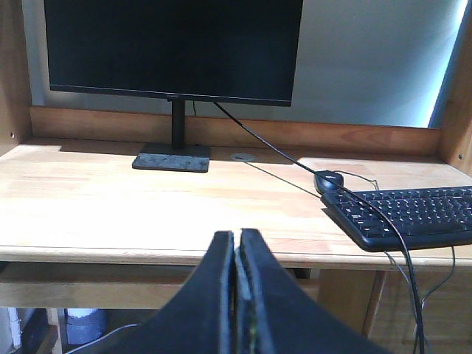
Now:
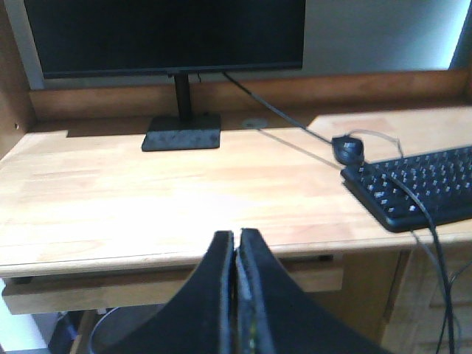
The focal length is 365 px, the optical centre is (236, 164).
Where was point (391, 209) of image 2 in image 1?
[366, 229]
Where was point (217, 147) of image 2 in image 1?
[206, 171]
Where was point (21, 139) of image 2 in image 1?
[13, 148]
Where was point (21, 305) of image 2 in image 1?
out of view
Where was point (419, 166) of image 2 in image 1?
[394, 198]
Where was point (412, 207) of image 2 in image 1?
[386, 230]
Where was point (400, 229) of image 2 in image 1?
[375, 249]
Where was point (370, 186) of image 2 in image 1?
[348, 210]
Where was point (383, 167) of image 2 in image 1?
[361, 195]
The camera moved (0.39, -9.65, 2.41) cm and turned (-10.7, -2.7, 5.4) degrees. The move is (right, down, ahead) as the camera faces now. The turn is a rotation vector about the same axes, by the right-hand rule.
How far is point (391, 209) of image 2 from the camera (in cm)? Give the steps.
Match in image 1: (366, 229)
Lens distortion: small
Without the rotation = (366, 229) rotated by (10.7, 2.7, -5.4) degrees = (386, 147)
Disparity in y = 147 - 209 = -62 px
Pixels from centre = 147 - 164 = -17 px
Depth = (focal length * move down - pixels from centre * move ahead) / disparity = (365 * (-9.65) - (-17) * 2.41) / (-62) = (-3522.25 - (-40.97)) / (-62) = -3481.28 / (-62) = 56.1 cm
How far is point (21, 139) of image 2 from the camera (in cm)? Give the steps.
Match in image 1: (13, 148)
Lens distortion: small
Without the rotation = (13, 148) rotated by (10.7, 2.7, -5.4) degrees = (28, 100)
Disparity in y = 100 - 139 = -39 px
Pixels from centre = 100 - 164 = -64 px
Depth = (focal length * move down - pixels from centre * move ahead) / disparity = (365 * (-9.65) - (-64) * 2.41) / (-39) = (-3522.25 - (-154.24)) / (-39) = -3368.01 / (-39) = 86.4 cm
